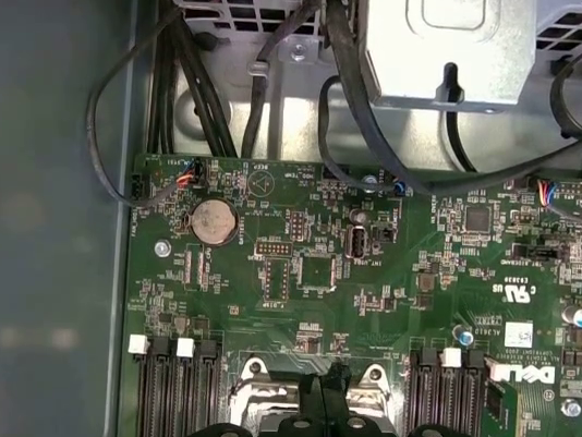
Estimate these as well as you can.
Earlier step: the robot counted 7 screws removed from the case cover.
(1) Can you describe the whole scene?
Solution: A Dell circuit board lies in a metal computer case, with a round coin battery and rows of memory slots on it. Dark cables run across the top beside a silver metal box, and a plain grey-blue surface fills the left side. Dark gripper parts reach in from the bottom edge.
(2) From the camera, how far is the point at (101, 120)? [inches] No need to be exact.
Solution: Roughly 7 inches.
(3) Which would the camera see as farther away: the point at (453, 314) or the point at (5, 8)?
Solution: The point at (453, 314).
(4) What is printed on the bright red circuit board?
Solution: The board is green, not red.
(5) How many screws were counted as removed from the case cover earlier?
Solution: 7 screws were counted as removed.
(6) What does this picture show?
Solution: It shows the inside of a computer chassis with a circuit board, cables and memory slots, seen from above a gripper.
